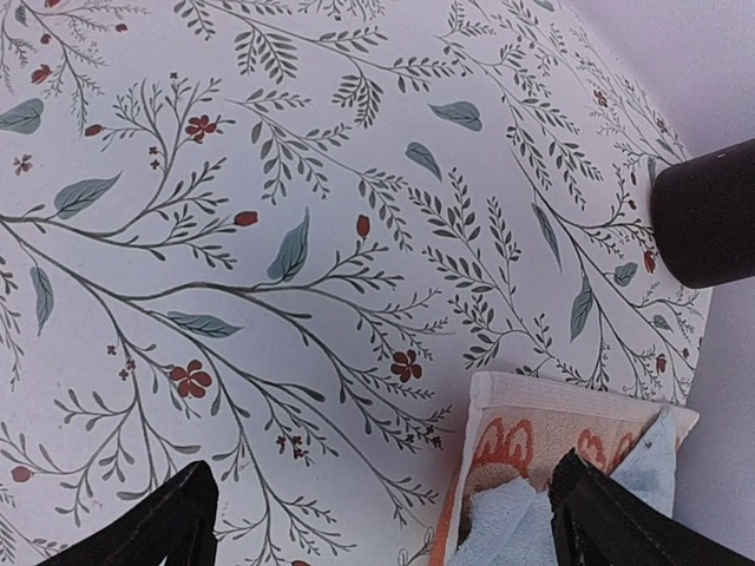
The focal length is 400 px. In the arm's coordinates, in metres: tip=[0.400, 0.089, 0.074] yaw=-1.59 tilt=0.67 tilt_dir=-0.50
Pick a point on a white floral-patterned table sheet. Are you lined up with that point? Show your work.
White floral-patterned table sheet: at (287, 215)
Spot straight below the gripper: (327, 431)
Gap right in the picture ≈ -0.016 m
Gap up in the picture ≈ 0.090 m
Picture right, in the arm's axes = (cos(yaw), sin(yaw)) = (cos(-1.59), sin(-1.59)) = (-0.019, -1.000)
Picture up, in the arm's axes = (-sin(yaw), cos(yaw)) = (1.000, -0.019)
Move = gap right × picture right + gap up × picture up = -0.016 × (-0.019, -1.000) + 0.090 × (1.000, -0.019) = (0.090, 0.014) m
Target = tip + move = (0.400, 0.089) + (0.090, 0.014) = (0.490, 0.103) m
Distance to move = √(0.090² + 0.014²) = 0.091 m
Lined up (within 0.02 m)? 0.091 ≥ 0.02, so no
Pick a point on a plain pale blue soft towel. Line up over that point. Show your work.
Plain pale blue soft towel: at (512, 515)
Spot straight below the gripper: (327, 431)
Gap right in the picture ≈ 0.074 m
Gap up in the picture ≈ -0.043 m
Picture right, in the arm's axes = (cos(yaw), sin(yaw)) = (cos(-1.59), sin(-1.59)) = (-0.019, -1.000)
Picture up, in the arm's axes = (-sin(yaw), cos(yaw)) = (1.000, -0.019)
Move = gap right × picture right + gap up × picture up = 0.074 × (-0.019, -1.000) + (-0.043) × (1.000, -0.019) = (-0.044, -0.073) m
Target = tip + move = (0.400, 0.089) + (-0.044, -0.073) = (0.356, 0.016) m
Distance to move = √((-0.044)² + (-0.073)²) = 0.085 m
Lined up already (within 0.02 m)? 0.085 ≥ 0.02, so no
